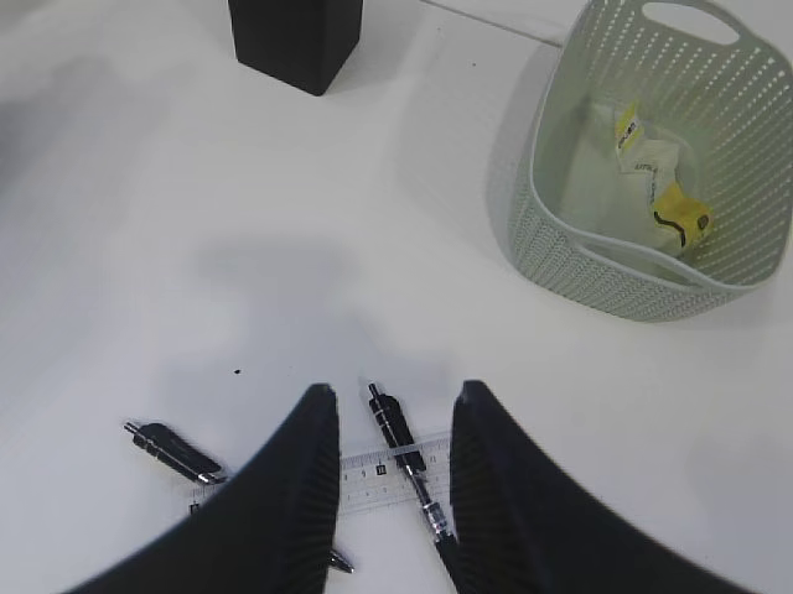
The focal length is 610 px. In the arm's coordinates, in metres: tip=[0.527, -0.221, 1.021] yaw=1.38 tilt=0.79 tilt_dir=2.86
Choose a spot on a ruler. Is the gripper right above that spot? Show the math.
Ruler: pixel (384, 467)
Going straight down, the gripper lands at: (345, 467)
Error right in the picture: about 0.022 m
Error up in the picture: about -0.001 m
Picture right, in the arm's axes = (cos(yaw), sin(yaw)) = (cos(1.38), sin(1.38)) = (0.190, 0.982)
Picture up, in the arm's axes = (-sin(yaw), cos(yaw)) = (-0.982, 0.190)
Move = error right * picture right + error up * picture up = 0.022 * (0.190, 0.982) + (-0.001) * (-0.982, 0.190) = (0.005, 0.021) m
New position = tip + move = (0.527, -0.221) + (0.005, 0.021) = (0.532, -0.200) m
Distance to move = sqrt(0.005^2 + 0.021^2) = 0.022 m
Lined up (within 0.02 m)? 0.022 >= 0.02, so no
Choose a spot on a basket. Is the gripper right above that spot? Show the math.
Basket: pixel (582, 266)
Going straight down, the gripper lands at: (345, 467)
Error right in the picture: about 0.132 m
Error up in the picture: about 0.106 m
Picture right, in the arm's axes = (cos(yaw), sin(yaw)) = (cos(1.38), sin(1.38)) = (0.190, 0.982)
Picture up, in the arm's axes = (-sin(yaw), cos(yaw)) = (-0.982, 0.190)
Move = error right * picture right + error up * picture up = 0.132 * (0.190, 0.982) + 0.106 * (-0.982, 0.190) = (-0.079, 0.150) m
New position = tip + move = (0.527, -0.221) + (-0.079, 0.150) = (0.448, -0.071) m
Distance to move = sqrt((-0.079)^2 + 0.150^2) = 0.170 m
Lined up (within 0.02 m)? 0.170 >= 0.02, so no
